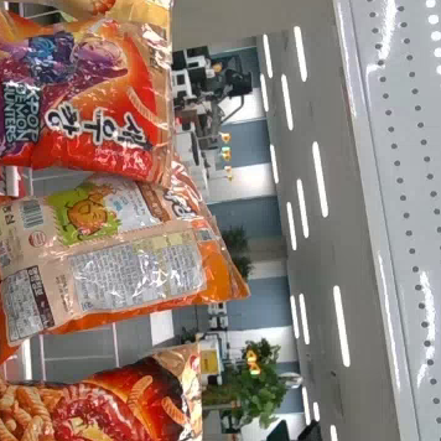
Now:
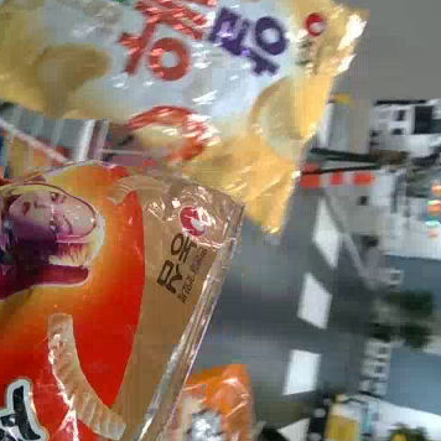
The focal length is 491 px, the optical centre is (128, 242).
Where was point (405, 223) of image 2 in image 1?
[207, 173]
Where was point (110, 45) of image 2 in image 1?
out of view
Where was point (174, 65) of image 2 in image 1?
out of view
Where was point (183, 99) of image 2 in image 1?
out of view
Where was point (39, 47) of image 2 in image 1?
out of view
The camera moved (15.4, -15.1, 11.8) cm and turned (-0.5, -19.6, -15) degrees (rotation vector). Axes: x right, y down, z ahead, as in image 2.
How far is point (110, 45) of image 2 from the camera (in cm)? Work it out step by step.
In image 1: out of view, so can't triangulate
Depth by eye ≈ 30.9 cm
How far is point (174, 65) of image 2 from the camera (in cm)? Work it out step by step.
In image 1: out of view, so can't triangulate
Depth by eye ≈ 31.0 cm
